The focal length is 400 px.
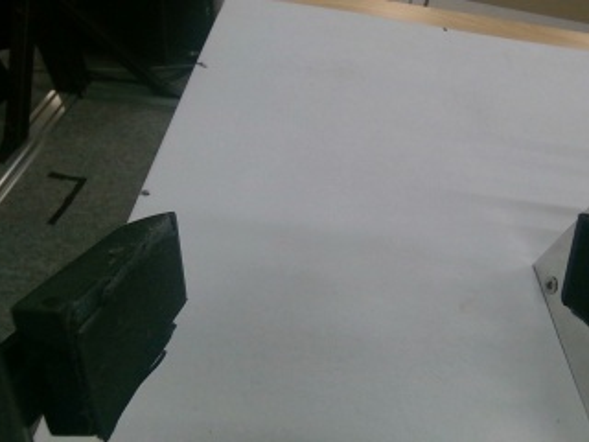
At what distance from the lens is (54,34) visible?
126.1 centimetres

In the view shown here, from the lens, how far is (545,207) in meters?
0.220

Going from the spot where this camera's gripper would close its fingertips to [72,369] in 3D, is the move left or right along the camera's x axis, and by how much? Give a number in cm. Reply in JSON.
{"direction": "left", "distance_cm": 5.2}

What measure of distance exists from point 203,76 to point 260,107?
0.050 m

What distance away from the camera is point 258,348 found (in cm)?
15.3

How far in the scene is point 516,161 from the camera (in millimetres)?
245

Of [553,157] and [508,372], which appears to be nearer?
[508,372]

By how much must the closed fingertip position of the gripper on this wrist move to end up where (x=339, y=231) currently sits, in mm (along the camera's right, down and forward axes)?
(2, 3, 85)

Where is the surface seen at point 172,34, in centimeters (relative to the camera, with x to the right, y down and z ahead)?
(-40.2, -62.1, 136.3)

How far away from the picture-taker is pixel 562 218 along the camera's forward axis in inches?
8.50

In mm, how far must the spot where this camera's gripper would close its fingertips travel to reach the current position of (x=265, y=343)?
71

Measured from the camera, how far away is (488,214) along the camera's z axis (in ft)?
0.697

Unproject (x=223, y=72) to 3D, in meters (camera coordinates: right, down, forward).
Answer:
(-0.047, -0.101, 0.277)

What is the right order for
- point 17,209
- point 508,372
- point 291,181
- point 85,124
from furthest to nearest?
point 85,124, point 17,209, point 291,181, point 508,372

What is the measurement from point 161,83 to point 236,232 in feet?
4.433

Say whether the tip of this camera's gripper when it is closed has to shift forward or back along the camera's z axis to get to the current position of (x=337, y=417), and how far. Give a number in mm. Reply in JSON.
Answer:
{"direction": "forward", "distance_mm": 29}

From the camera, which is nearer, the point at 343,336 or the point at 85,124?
the point at 343,336

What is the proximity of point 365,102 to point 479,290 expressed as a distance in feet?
0.494

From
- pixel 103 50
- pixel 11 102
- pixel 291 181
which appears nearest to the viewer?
pixel 291 181

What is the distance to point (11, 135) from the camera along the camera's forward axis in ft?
3.937

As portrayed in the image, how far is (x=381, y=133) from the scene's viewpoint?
0.250 meters

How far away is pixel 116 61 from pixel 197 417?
1.567m

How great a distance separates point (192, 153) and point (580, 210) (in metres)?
0.227

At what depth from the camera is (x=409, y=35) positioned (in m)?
0.346

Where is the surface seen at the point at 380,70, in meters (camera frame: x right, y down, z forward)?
(0.066, -0.115, 0.301)

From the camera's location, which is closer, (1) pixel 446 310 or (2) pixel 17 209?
(1) pixel 446 310

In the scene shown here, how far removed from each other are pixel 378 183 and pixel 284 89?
0.330 feet
